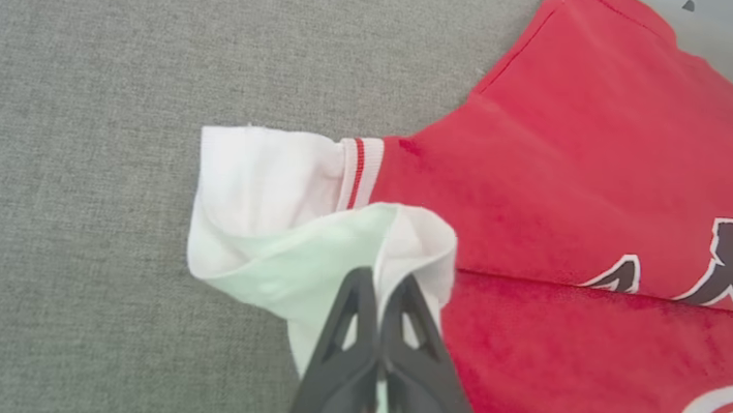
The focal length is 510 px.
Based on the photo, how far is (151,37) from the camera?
0.707 ft

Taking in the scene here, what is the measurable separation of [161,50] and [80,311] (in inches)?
4.39

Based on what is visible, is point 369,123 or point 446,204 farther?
point 369,123

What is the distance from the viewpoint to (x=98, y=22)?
0.700 ft

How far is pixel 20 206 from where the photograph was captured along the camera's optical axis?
16.8 cm

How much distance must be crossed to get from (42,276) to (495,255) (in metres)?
0.149

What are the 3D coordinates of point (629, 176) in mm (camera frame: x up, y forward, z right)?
(14, 231, 122)

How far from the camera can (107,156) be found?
0.183 metres

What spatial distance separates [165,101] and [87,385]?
105 millimetres

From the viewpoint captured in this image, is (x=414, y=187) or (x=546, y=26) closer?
(x=414, y=187)

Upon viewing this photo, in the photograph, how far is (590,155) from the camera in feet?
0.763

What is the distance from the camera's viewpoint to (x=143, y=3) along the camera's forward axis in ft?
0.739

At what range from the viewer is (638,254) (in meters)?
0.196

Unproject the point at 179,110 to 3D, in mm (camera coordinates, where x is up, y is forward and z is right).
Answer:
(37, 200, -73)

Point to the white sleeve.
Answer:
(265, 182)

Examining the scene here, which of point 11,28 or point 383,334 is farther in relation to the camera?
point 11,28

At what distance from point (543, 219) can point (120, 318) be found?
0.148m

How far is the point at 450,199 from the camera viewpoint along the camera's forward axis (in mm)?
180
